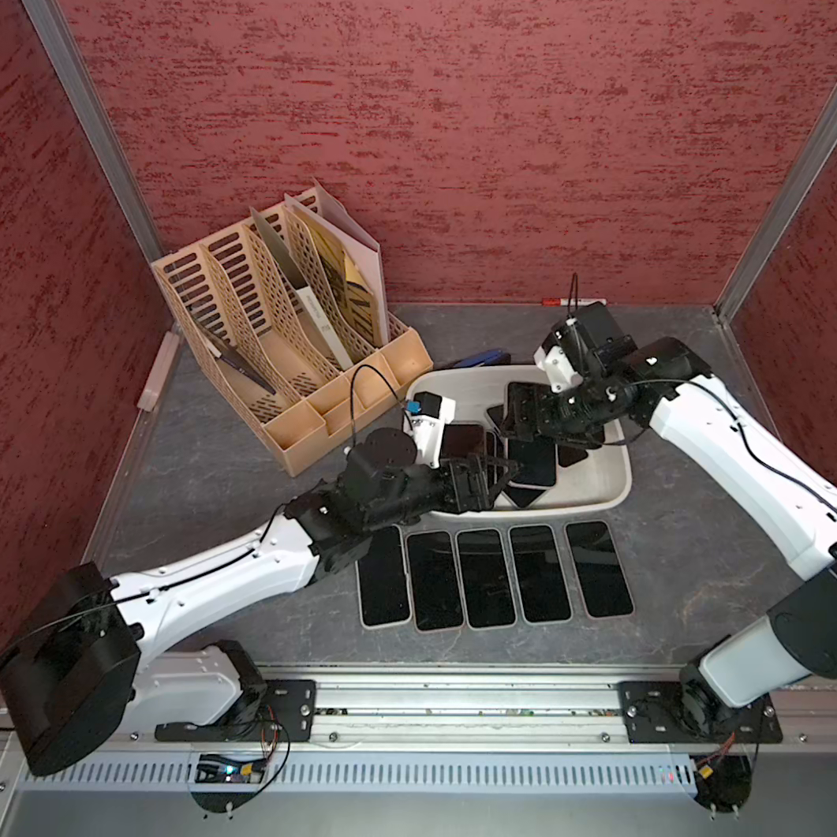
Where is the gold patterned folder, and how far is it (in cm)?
(357, 278), 92.8 cm
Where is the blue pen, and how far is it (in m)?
(495, 355), 1.126 m
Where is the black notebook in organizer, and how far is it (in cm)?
(230, 353), 112.5 cm
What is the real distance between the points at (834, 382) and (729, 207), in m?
0.37
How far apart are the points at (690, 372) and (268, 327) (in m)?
0.85
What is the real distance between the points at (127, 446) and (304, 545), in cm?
67.3
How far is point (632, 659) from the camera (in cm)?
80.3
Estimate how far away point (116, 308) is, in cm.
103.2
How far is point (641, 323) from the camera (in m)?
1.22
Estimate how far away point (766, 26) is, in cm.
83.8
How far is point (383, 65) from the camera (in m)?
0.88
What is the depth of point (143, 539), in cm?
91.0
